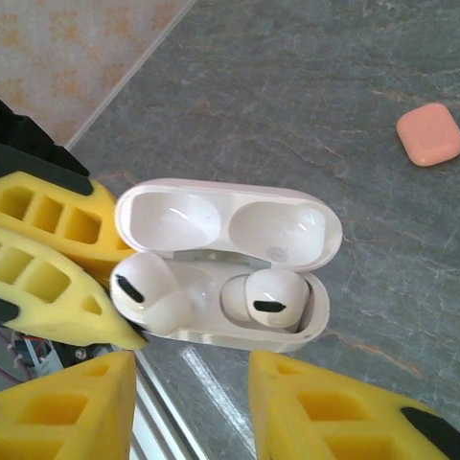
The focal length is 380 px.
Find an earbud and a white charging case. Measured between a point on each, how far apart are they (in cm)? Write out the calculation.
Earbud: pixel (270, 296), depth ≈ 9.7 cm
White charging case: pixel (218, 232), depth ≈ 10.2 cm
Offset across the image ≈ 2.1 cm
Depth offset = 10.2 - 9.7 = 0.5 cm
Straight-line distance = sqrt(offset across the image^2 + depth offset^2) = sqrt(2.1^2 + 0.5^2) = 2.2 cm
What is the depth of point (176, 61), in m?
0.585
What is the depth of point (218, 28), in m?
0.564
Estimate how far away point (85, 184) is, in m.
0.121
